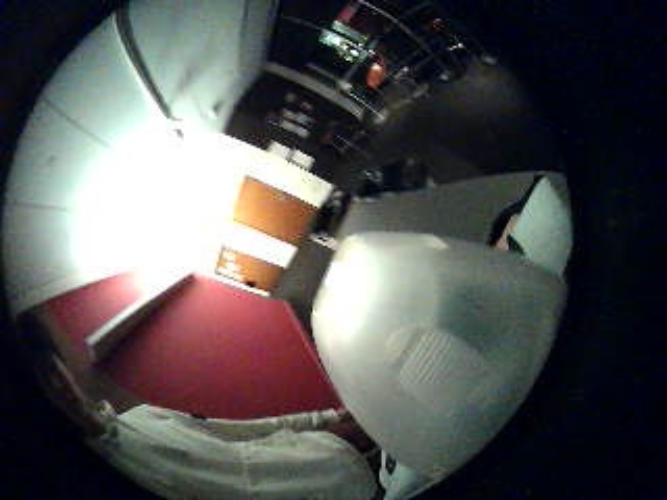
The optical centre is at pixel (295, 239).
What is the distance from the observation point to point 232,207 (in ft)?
11.850

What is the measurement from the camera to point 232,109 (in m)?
2.574

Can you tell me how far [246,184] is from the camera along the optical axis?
3434 millimetres

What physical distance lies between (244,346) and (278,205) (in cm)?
298.1

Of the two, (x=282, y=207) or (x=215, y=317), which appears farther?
(x=282, y=207)

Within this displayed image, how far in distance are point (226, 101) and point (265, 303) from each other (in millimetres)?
3892

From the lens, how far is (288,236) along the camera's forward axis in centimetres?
416.1

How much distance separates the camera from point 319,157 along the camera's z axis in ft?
10.490

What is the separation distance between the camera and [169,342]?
42.28 inches

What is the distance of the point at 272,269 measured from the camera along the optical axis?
4574 millimetres

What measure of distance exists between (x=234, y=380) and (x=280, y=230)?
3321 mm

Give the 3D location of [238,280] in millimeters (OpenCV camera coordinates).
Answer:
(-1716, 1237, 4602)

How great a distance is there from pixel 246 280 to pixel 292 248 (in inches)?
67.46

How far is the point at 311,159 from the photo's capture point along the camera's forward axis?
3.219 m

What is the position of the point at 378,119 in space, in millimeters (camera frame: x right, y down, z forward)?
(1562, -2277, 2396)

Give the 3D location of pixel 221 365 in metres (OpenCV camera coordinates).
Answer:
(-0.702, 1.207, 1.186)

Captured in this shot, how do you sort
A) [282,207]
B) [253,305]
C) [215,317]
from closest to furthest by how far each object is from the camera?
1. [215,317]
2. [253,305]
3. [282,207]

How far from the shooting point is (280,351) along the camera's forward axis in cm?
179.6

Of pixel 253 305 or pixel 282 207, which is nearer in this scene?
pixel 253 305

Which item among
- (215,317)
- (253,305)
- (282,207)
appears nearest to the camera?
(215,317)

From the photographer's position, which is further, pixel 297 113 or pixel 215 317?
pixel 297 113

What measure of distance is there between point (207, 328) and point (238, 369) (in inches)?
24.51

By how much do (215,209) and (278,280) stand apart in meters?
2.650
